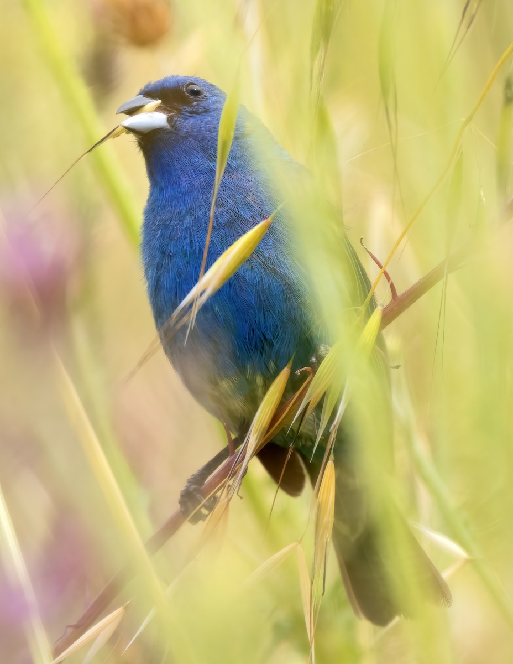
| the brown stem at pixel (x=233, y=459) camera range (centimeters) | 21.1 |
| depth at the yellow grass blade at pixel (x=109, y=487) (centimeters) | 19.7 |
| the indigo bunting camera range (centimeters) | 26.7 |
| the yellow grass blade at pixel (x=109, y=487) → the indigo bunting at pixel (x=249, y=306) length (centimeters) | 8.2 |
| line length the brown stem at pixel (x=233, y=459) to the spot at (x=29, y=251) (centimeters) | 5.5 |
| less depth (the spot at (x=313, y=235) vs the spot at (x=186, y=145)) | spot at (x=313, y=235) |
